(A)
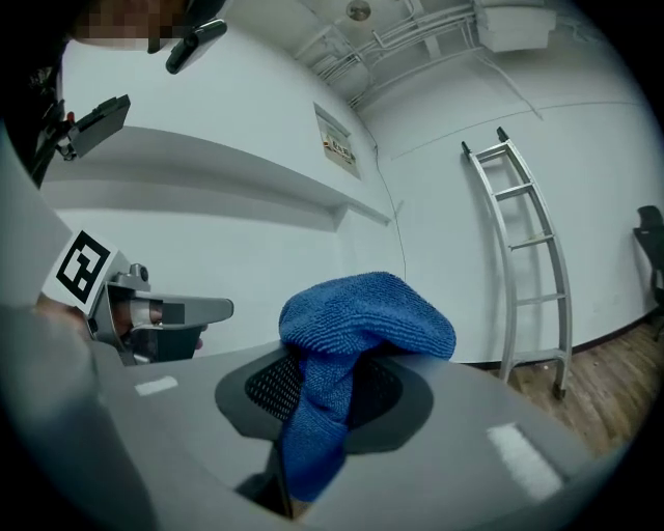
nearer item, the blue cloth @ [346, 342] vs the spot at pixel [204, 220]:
blue cloth @ [346, 342]
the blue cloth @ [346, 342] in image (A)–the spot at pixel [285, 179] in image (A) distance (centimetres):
66
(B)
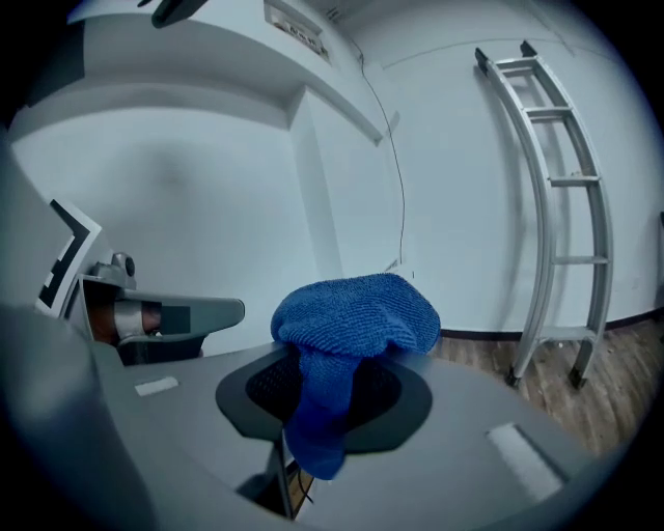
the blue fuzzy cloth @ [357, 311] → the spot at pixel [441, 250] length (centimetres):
106
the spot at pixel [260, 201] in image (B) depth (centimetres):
40
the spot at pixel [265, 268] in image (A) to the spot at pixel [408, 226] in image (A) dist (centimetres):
122
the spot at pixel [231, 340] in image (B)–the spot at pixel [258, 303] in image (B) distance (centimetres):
12
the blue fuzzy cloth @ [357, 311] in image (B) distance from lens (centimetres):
7
